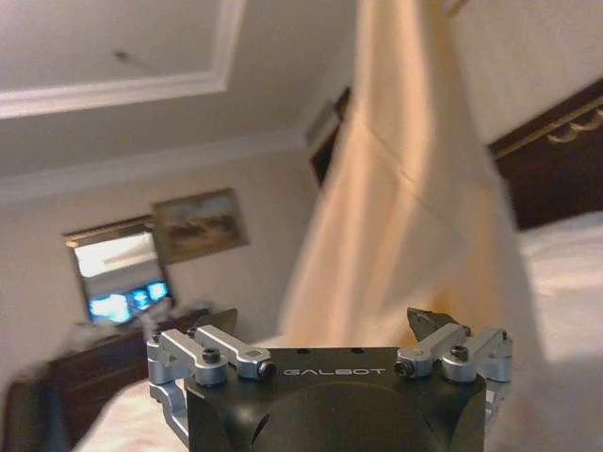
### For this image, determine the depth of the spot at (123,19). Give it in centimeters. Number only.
219.3

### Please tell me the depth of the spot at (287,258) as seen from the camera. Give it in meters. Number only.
3.910

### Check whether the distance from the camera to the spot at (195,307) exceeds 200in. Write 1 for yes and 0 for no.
0

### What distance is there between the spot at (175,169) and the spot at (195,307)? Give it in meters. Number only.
1.499

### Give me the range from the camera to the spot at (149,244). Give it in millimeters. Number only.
3467

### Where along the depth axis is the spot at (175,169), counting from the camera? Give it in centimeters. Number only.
375.5

